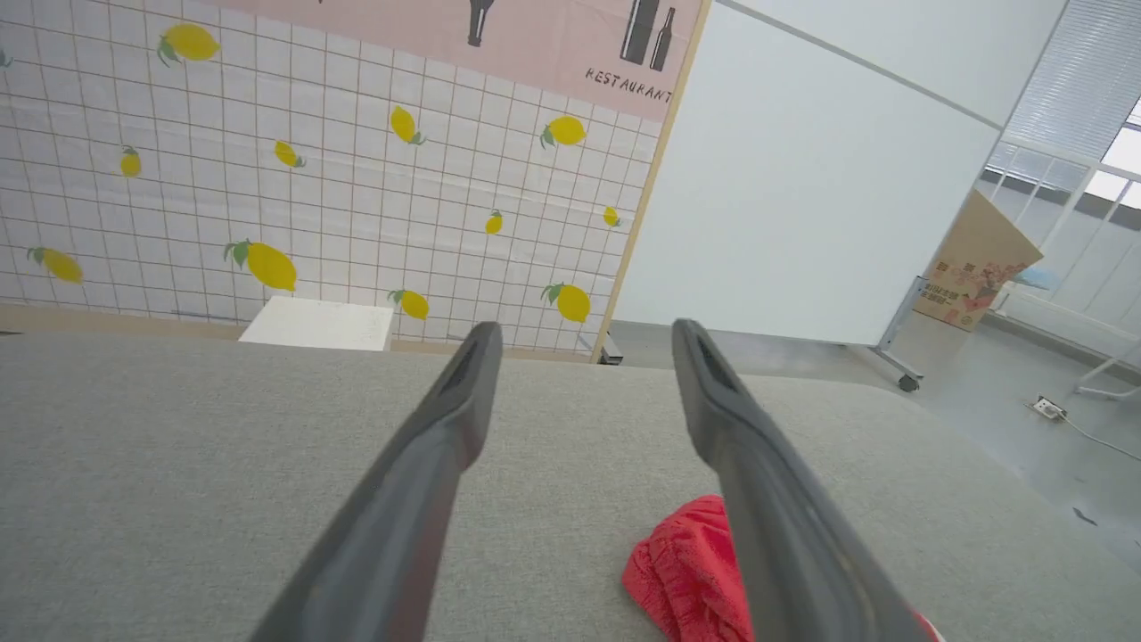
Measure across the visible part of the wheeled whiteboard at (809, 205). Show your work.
Physical size: about 76.2 cm
Endpoints: (768, 335), (856, 63)
Size in pixels = sqrt((856 - 768)^2 + (335 - 63)^2) = 286 px
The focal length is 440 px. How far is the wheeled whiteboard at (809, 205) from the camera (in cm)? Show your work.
Distance from the camera = focal length * physical size / size in pixels = 440 * 76.2 / 286 = 117.2 cm
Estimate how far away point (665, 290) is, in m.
1.195
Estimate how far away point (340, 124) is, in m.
0.710
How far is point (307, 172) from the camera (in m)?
0.732
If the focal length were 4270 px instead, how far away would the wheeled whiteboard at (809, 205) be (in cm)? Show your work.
Distance from the camera = focal length * physical size / size in pixels = 4270 * 76.2 / 286 = 1137.7 cm
